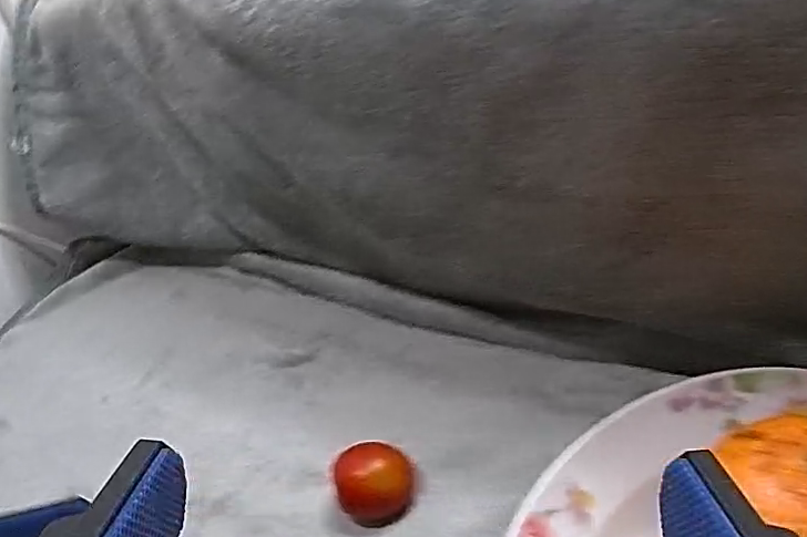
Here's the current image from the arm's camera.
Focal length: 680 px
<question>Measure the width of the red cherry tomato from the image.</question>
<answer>roughly 31 mm</answer>
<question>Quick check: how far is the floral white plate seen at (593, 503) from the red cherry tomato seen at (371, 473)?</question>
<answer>roughly 85 mm</answer>
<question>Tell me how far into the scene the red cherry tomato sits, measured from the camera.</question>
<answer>roughly 255 mm</answer>
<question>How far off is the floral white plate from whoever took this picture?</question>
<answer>roughly 222 mm</answer>
